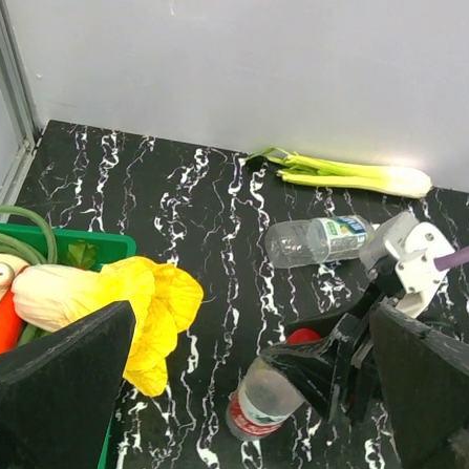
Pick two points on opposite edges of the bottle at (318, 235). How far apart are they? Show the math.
Physical size ~ 7.1 cm
Edges: (316, 218), (322, 263)
Size in pixels = sqrt((322 - 316)**2 + (263 - 218)**2) = 45 px
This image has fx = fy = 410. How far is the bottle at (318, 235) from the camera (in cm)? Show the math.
Depth = focal length * physical size / size in pixels = 410 * 7.1 / 45 = 64.7 cm
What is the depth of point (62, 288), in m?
0.431
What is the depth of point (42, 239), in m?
0.533
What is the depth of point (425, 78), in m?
0.646
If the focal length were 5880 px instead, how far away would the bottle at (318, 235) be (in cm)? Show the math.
Depth = focal length * physical size / size in pixels = 5880 * 7.1 / 45 = 927.7 cm
